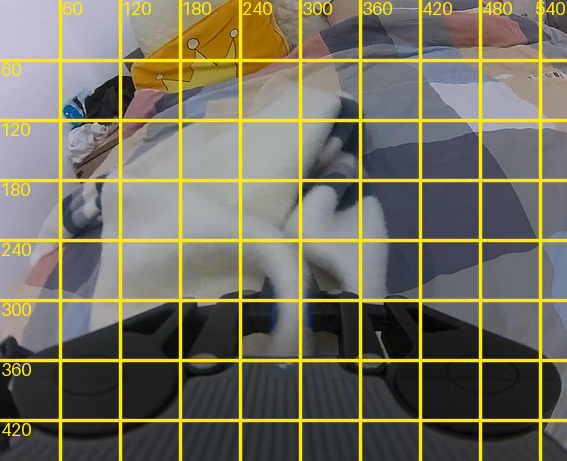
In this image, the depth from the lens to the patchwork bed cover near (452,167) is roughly 251 mm.
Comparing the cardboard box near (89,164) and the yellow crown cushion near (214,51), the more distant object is the cardboard box.
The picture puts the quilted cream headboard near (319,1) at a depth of 747 mm.
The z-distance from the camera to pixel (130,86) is 1051 mm.
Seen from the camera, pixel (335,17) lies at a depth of 718 mm.
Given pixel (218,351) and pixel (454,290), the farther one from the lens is pixel (454,290).
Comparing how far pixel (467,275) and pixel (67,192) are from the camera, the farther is pixel (67,192).
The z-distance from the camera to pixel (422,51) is 520 mm.
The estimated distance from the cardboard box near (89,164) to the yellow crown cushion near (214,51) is 773 mm.
